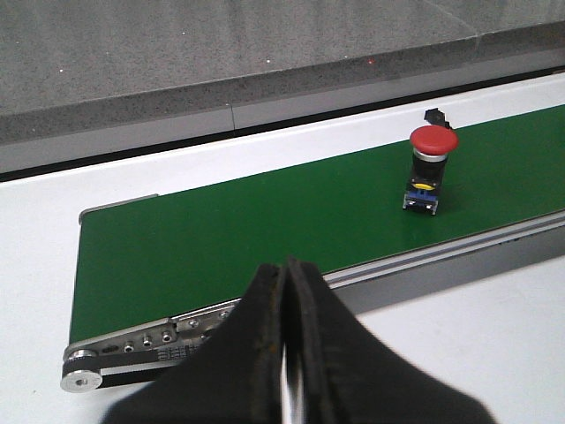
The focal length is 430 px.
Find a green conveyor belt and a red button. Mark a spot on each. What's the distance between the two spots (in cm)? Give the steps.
Green conveyor belt: at (179, 252), depth ≈ 38.9 cm
Red button: at (436, 140), depth ≈ 35.9 cm
Offset across the image ≈ 24.0 cm
Depth offset = 38.9 - 35.9 = 3.0 cm
Distance = sqrt(offset across the image^2 + depth offset^2) = sqrt(24.0^2 + 3.0^2) = 24.2 cm
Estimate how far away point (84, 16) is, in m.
0.798
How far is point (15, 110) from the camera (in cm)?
54.4
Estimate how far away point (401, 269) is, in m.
0.380
